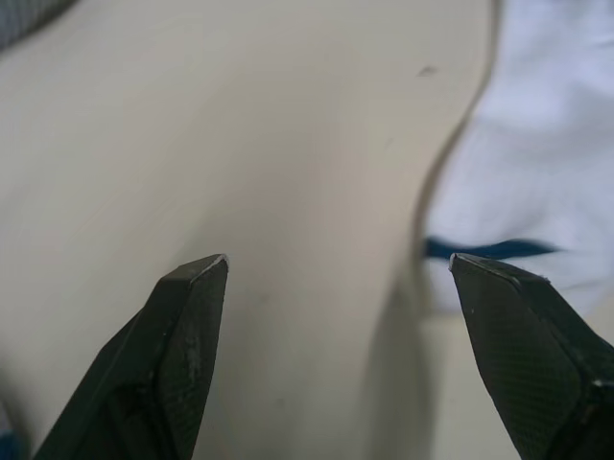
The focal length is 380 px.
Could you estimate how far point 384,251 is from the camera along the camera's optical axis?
0.408ft

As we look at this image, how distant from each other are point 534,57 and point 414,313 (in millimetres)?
144

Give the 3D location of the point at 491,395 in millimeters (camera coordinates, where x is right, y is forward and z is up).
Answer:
(40, 81, -36)

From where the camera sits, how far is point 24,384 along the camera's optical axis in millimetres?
98

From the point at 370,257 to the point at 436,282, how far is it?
23 mm

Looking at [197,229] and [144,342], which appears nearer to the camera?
[144,342]

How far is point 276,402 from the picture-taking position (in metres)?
0.099

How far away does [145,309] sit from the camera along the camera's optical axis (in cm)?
6.8

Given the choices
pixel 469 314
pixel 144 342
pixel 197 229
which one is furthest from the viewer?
pixel 197 229

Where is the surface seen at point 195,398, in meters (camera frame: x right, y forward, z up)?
(-0.021, 0.071, -0.032)

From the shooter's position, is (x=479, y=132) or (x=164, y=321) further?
(x=479, y=132)

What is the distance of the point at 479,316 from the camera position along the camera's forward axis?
87 mm

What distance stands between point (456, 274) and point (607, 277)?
6.1 centimetres

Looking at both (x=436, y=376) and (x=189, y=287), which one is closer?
(x=189, y=287)

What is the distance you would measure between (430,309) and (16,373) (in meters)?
0.118

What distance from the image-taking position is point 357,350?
0.110 meters

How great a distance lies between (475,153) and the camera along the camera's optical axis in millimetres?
144

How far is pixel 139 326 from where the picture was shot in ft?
0.211

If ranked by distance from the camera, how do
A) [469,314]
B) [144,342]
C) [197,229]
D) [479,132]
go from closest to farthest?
1. [144,342]
2. [469,314]
3. [197,229]
4. [479,132]

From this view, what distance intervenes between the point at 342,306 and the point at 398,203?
42 mm

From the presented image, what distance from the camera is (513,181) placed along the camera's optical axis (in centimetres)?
13.6

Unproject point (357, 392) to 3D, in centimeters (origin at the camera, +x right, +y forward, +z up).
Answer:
(1.4, 10.5, -4.6)
